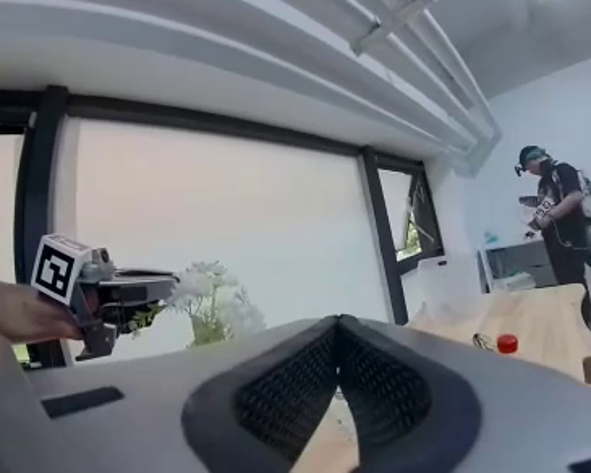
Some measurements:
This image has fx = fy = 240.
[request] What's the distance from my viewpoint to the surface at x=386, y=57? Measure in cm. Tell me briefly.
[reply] Relative to the camera, the surface at x=386, y=57 sits at a depth of 91.6 cm.
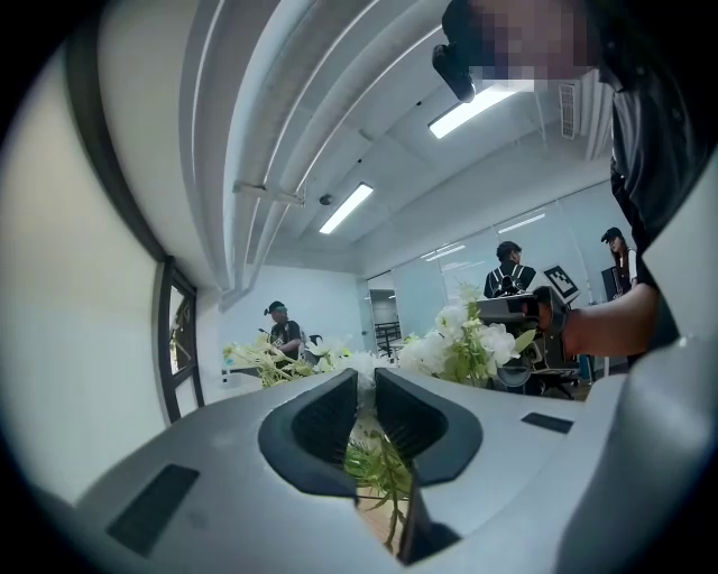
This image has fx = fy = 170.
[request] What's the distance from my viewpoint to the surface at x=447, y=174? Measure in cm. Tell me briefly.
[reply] Relative to the camera, the surface at x=447, y=174 sits at a depth of 231.6 cm.
